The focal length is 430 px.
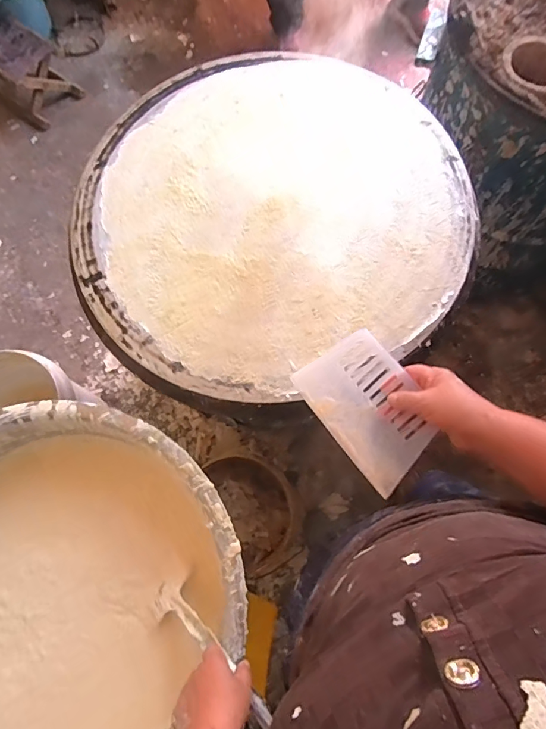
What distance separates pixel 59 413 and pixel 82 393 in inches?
23.90

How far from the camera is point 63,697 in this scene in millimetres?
623

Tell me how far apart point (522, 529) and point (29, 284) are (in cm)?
157.3

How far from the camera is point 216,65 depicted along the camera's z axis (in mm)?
773

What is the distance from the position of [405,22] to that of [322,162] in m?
1.542

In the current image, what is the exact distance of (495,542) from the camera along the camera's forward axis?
0.293m

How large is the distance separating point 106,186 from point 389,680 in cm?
74.0

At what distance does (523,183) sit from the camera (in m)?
0.893

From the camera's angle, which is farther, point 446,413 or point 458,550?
point 446,413

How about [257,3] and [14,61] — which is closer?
[14,61]

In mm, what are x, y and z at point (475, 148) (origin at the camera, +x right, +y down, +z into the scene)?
(421, -449, 897)

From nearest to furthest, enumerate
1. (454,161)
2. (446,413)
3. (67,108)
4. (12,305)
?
(446,413)
(454,161)
(12,305)
(67,108)

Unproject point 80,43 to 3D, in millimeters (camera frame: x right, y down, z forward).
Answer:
(-777, -1294, 1745)

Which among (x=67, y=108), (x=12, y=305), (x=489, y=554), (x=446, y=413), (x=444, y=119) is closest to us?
(x=489, y=554)

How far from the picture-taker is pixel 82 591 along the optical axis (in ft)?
2.187

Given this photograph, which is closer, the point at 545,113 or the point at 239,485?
the point at 545,113

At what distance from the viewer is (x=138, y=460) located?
710 millimetres

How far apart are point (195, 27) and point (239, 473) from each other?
6.121 ft

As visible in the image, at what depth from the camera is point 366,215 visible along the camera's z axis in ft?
2.179

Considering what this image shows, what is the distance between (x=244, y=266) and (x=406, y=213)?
10.39 inches

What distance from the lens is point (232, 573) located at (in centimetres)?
57.2

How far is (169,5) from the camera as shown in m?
1.821

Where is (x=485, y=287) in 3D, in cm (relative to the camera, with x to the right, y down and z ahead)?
(65.8, -23.7, 134.1)
